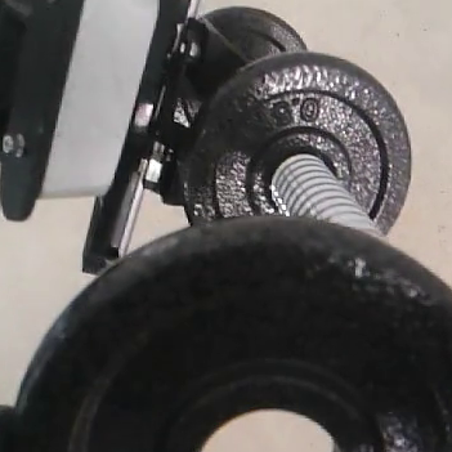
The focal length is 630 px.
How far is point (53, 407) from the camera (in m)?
0.10
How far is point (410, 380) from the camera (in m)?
0.10
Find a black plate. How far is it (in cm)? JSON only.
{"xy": [379, 374], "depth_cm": 9.7}
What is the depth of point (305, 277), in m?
0.09
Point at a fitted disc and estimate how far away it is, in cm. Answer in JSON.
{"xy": [300, 124], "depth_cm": 22.4}
